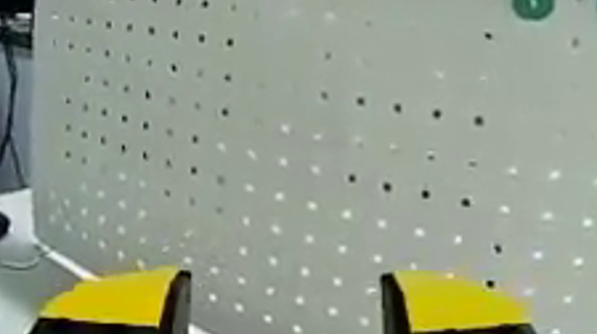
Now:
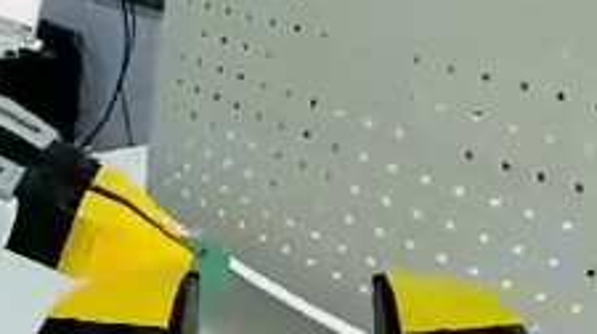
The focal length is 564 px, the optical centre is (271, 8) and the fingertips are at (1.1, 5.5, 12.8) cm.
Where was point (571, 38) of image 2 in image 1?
[450, 55]
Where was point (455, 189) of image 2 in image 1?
[342, 213]
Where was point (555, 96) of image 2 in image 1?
[432, 114]
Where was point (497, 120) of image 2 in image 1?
[376, 142]
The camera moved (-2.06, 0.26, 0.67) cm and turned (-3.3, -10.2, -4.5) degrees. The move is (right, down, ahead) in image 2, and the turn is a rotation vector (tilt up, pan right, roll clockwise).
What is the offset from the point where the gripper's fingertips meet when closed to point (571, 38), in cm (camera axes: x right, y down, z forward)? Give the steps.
Same point in image 1: (450, 55)
Lens distortion: too large to triangulate
Estimated depth ≈ 29.6 cm
Right of the camera ≈ 17.5 cm
Down from the camera ≈ 1.8 cm
From the fingertips = (right, down, depth) - fingertips = (17.5, 1.8, 29.6) - (1.1, 5.5, 12.8) = (16.4, -3.7, 16.8) cm
If I closed now, would that point be between the fingertips? no
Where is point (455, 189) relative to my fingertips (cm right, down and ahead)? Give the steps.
Same point in image 1: (342, 213)
Lens distortion: too large to triangulate
Estimated depth ≈ 34.1 cm
Right of the camera ≈ 12.0 cm
Down from the camera ≈ 11.9 cm
From the fingertips = (right, down, depth) - fingertips = (12.0, 11.9, 34.1) - (1.1, 5.5, 12.8) = (10.9, 6.4, 21.3) cm
If I closed now, would that point be between the fingertips? no
